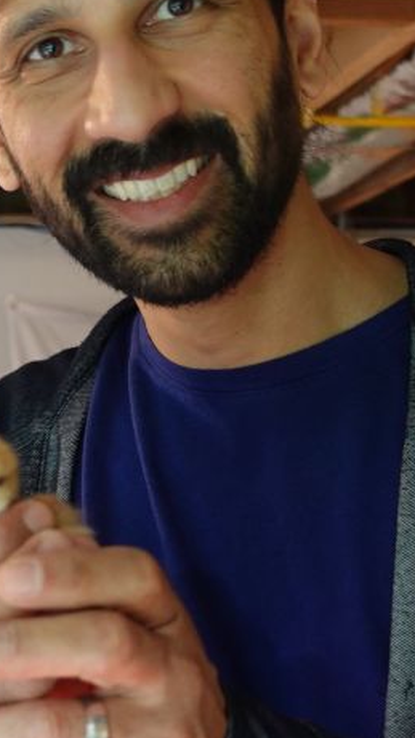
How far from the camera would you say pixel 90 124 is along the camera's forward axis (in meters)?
1.09

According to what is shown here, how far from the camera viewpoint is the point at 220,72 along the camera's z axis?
3.69 ft

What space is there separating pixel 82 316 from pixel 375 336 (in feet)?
13.4

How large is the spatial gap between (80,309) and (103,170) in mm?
4144

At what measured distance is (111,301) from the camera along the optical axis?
5317 mm

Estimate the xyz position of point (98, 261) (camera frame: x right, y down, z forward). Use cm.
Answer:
(-9, -9, 112)

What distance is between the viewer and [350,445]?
113cm

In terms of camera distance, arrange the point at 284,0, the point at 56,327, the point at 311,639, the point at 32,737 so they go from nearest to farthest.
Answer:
the point at 32,737 < the point at 311,639 < the point at 284,0 < the point at 56,327

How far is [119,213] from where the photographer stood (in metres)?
1.11

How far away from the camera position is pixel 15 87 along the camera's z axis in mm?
1156

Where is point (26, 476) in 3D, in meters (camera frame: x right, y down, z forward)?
(-0.16, 0.10, 1.21)

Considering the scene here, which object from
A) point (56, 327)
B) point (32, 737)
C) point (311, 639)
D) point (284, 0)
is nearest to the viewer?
point (32, 737)

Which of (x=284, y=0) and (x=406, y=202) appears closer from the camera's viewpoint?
(x=284, y=0)

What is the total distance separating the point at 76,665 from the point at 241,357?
54 centimetres

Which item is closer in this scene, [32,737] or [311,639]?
[32,737]

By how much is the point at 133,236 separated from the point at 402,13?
205 centimetres

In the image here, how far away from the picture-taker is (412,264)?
1.16m

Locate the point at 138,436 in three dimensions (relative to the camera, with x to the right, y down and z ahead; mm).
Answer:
(-62, 60, 1203)

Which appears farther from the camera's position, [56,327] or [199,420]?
[56,327]

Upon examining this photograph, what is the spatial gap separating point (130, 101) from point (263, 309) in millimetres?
227

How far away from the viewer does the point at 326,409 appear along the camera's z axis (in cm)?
115

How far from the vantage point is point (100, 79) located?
1084 millimetres

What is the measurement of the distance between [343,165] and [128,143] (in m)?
3.50
